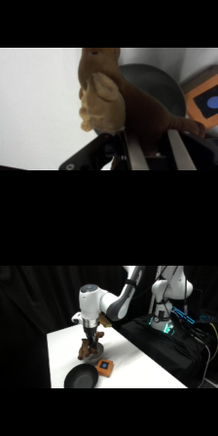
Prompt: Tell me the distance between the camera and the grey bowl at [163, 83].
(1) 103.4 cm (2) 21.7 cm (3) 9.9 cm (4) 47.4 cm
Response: 2

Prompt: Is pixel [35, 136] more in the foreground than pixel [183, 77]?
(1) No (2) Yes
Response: 1

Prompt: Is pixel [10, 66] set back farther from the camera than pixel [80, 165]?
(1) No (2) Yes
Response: 2

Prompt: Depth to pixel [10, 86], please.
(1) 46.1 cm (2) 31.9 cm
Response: 2

